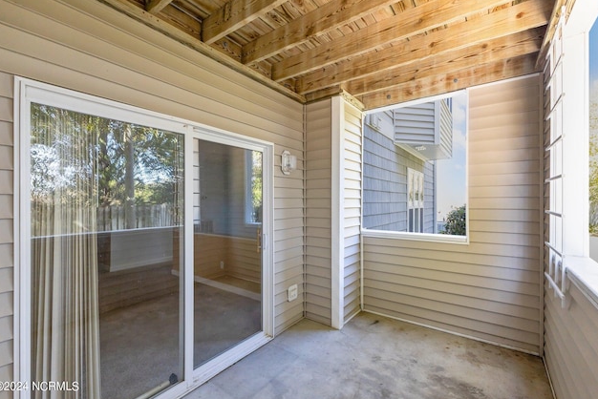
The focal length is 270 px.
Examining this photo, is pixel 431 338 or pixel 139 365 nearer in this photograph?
pixel 139 365

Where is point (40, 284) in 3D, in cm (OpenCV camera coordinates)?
(-139, 46, 143)

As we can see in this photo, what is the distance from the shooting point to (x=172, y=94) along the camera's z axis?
201 centimetres

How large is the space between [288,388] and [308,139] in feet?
8.46

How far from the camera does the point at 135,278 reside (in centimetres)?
181

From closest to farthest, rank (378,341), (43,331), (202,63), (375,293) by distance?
(43,331) < (202,63) < (378,341) < (375,293)

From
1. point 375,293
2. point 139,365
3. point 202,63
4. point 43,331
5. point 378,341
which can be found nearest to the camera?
point 43,331

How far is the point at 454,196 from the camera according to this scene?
185 inches

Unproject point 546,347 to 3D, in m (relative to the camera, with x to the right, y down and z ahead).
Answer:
(2.15, 1.29, 2.31)

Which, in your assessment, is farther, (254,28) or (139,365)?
(254,28)

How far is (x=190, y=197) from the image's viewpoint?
83.1 inches

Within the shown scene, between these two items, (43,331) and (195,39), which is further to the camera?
(195,39)

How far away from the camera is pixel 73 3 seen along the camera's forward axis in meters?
1.54

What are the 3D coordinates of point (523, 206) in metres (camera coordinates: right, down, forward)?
(2.12, 0.07, 2.51)

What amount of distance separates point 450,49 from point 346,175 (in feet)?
5.08

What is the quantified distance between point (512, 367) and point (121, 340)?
10.3 feet

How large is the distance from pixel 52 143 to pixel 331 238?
2.53 m

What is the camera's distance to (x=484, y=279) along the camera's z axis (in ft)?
8.90

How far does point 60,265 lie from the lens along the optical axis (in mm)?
1501

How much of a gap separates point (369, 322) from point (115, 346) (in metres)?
2.59

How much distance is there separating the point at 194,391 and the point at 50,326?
3.71 feet

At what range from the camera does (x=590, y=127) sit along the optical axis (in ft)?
5.72

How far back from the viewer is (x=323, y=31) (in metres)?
2.01
